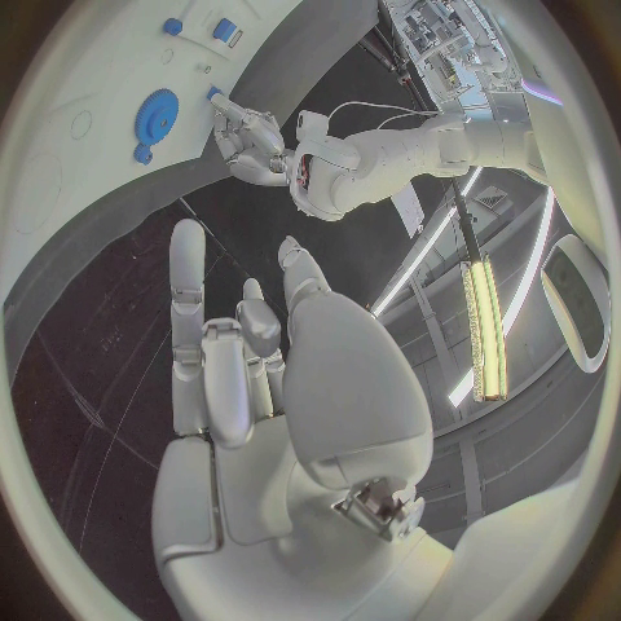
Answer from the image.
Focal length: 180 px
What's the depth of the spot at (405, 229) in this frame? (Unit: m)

1.114 metres

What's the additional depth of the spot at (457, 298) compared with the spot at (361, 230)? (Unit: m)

1.086 metres

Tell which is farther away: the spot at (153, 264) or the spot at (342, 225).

the spot at (342, 225)

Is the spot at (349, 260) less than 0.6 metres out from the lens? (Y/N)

N

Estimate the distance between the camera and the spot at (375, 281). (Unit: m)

1.250 metres

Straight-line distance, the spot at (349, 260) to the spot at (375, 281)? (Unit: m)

0.265 metres

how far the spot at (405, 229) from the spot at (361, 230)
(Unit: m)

0.373 metres

